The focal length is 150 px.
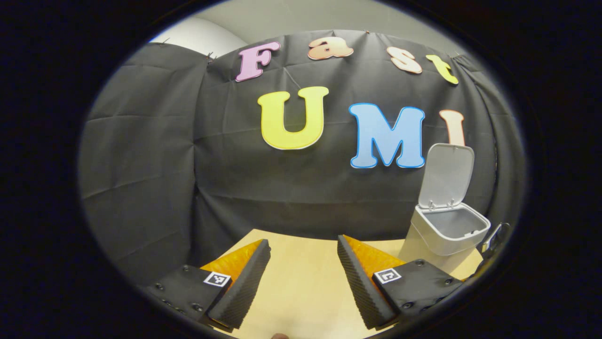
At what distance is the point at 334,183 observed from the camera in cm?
71.2

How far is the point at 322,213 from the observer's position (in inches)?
29.13

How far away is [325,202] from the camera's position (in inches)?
28.78

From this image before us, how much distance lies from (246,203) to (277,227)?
23.9cm

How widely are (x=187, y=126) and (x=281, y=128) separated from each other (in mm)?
680

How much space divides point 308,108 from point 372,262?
74.7cm

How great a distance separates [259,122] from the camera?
76.0 centimetres

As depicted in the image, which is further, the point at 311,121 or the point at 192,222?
the point at 192,222

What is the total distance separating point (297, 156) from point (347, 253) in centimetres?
65.6

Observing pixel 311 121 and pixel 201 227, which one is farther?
pixel 201 227

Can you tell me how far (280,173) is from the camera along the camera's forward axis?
765 millimetres

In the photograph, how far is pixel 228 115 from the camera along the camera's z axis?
80.5 centimetres

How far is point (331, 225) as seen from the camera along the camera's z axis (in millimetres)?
736

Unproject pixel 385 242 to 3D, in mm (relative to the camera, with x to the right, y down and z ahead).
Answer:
(425, 392, 586)

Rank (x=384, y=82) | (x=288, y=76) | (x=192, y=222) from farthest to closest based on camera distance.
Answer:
(x=192, y=222) > (x=288, y=76) > (x=384, y=82)

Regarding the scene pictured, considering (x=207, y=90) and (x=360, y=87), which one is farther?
(x=207, y=90)

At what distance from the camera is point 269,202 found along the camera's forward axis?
0.798 m

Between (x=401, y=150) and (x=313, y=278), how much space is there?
739 mm

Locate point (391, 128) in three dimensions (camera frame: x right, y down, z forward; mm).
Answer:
(450, -248, 611)

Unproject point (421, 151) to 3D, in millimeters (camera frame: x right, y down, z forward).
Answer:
(623, -125, 579)

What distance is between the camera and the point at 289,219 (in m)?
0.785

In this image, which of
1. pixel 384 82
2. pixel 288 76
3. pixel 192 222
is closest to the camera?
pixel 384 82

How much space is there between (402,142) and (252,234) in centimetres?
94.3
